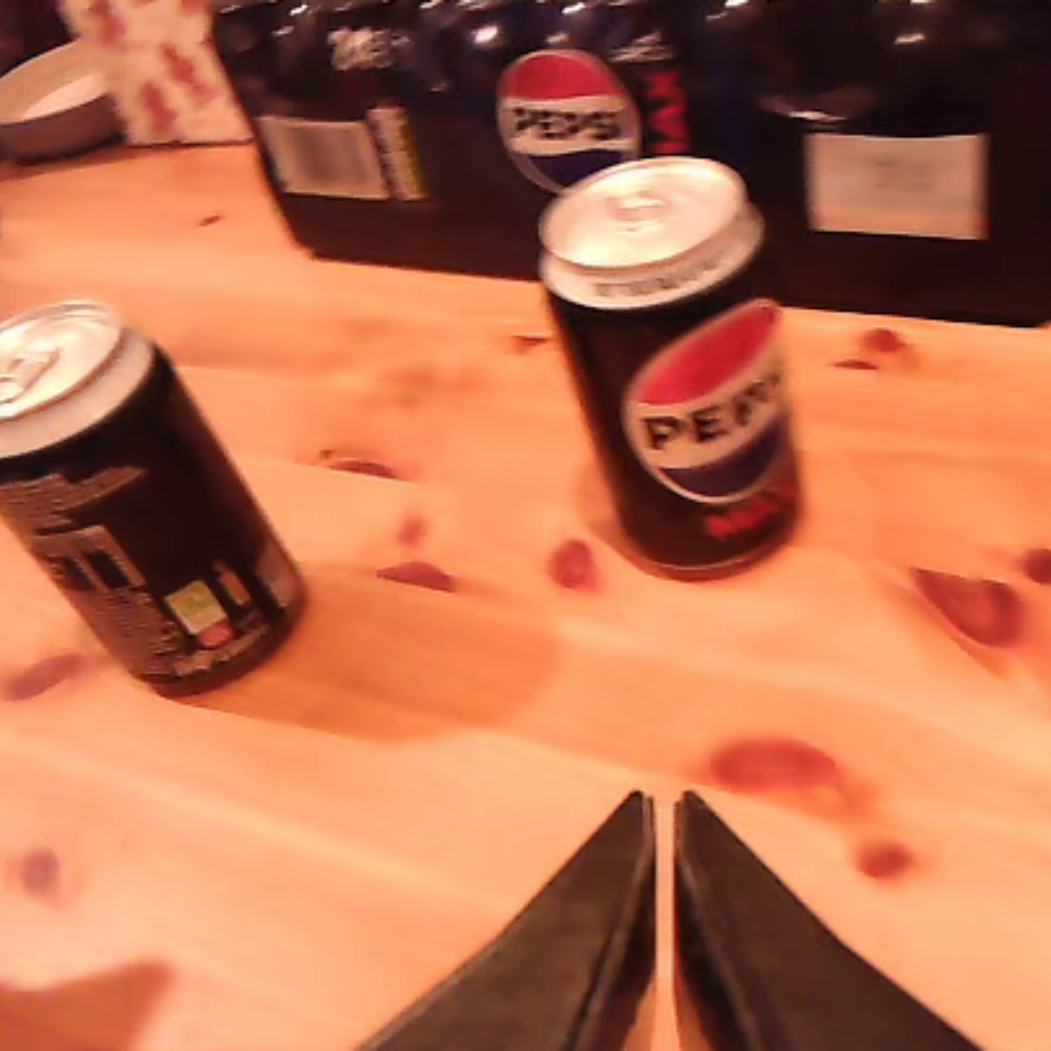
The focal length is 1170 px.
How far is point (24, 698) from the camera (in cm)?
40.4
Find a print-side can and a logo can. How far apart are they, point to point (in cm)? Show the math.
Print-side can: pixel (120, 498), depth ≈ 33.1 cm
Logo can: pixel (677, 370), depth ≈ 31.6 cm
Difference in the image plane ≈ 15.9 cm
Depth difference = 33.1 − 31.6 = 1.5 cm
Distance = √(difference in the image plane² + depth difference²) = √(15.9² + 1.5²) = 16.0 cm
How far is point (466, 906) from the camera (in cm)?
31.2
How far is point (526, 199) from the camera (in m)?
0.488
